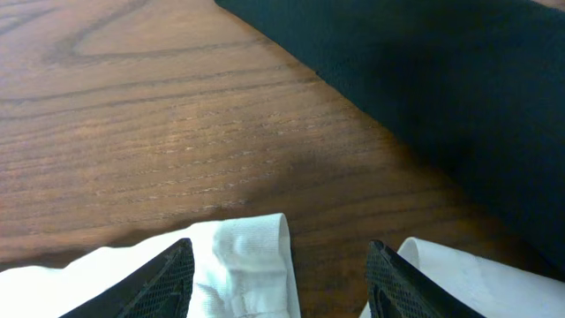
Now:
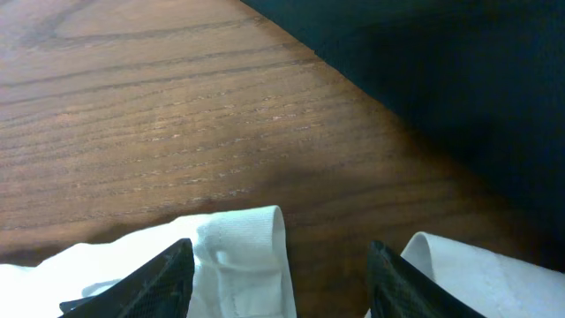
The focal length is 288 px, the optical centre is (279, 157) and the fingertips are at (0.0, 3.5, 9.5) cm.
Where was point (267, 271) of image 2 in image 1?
[274, 272]
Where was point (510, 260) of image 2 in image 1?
[488, 261]
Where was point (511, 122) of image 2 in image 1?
[490, 139]
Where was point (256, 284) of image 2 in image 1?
[263, 284]
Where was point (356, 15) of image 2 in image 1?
[353, 40]
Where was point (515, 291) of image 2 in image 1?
[490, 288]
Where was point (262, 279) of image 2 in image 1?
[269, 279]
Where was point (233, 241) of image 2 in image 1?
[243, 245]
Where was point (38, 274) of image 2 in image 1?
[64, 275]
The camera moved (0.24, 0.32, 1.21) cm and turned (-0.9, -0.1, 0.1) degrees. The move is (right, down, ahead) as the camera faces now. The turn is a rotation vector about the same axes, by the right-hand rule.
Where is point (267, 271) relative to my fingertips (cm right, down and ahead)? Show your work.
Same point in image 1: (274, 272)
Lens distortion: small
Corrected for the turn = (274, 272) rotated by (0.9, 0.1, -0.1) degrees = (275, 267)
Disparity in x = 275 - 267 = 8 px, too small to triangulate
Depth by eye ≈ 9.7 cm
Right of the camera = (x - centre x) * depth / focal length = (267 - 279) * 9.7 / 288 = -0.4 cm
Down from the camera = (y - centre y) * depth / focal length = (271 - 157) * 9.7 / 288 = 3.8 cm
From the fingertips = (right, down, depth) - fingertips = (-0.4, 3.8, 9.7) - (0.0, 3.5, 9.5) = (-0.4, 0.3, 0.2) cm
Between the fingers? yes
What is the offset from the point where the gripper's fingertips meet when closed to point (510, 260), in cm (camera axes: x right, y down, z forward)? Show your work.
Same point in image 1: (488, 261)
Lens distortion: small
Corrected for the turn = (488, 261) rotated by (0.9, 0.1, -0.1) degrees = (488, 256)
Disparity in x = 488 - 510 = -22 px
Pixels from centre = 488 - 279 = 209 px
Depth = (focal length * move right - pixels from centre * move ahead) / disparity = (288 * 0.24 - 209 * 1.21) / (-22) = (69.12 - 252.89) / (-22) = -183.77 / (-22) = 8.4 cm
Right of the camera = (x - centre x) * depth / focal length = (510 - 279) * 8.4 / 288 = 6.7 cm
Down from the camera = (y - centre y) * depth / focal length = (260 - 157) * 8.4 / 288 = 3.0 cm
From the fingertips = (right, down, depth) - fingertips = (6.7, 3.0, 8.4) - (0.0, 3.5, 9.5) = (6.7, -0.5, -1.1) cm
Between the fingers? no
